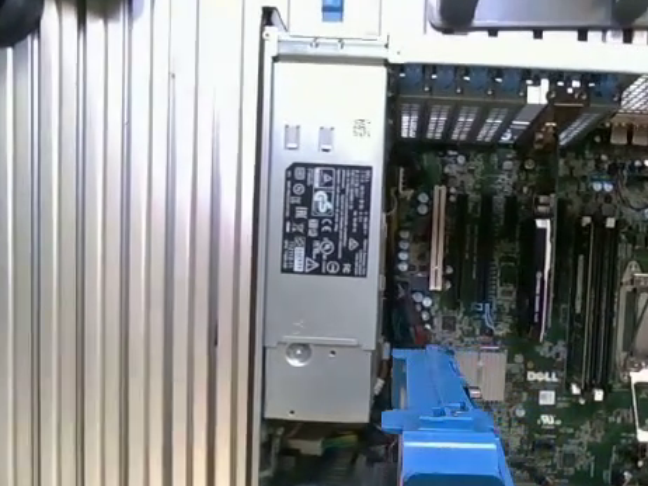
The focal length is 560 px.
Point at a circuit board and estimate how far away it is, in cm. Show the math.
Pixel: (591, 267)
Edges: (577, 483), (583, 145)
Size in the image = √((583 - 577)² + (483 - 145)²) = 338 px
Real size ≈ 29.2 cm
Distance from the camera = focal length × real size / size in the image = 560 × 29.2 / 338 = 48.4 cm
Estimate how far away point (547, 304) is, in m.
0.40
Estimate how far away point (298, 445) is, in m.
0.39
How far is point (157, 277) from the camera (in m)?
0.50
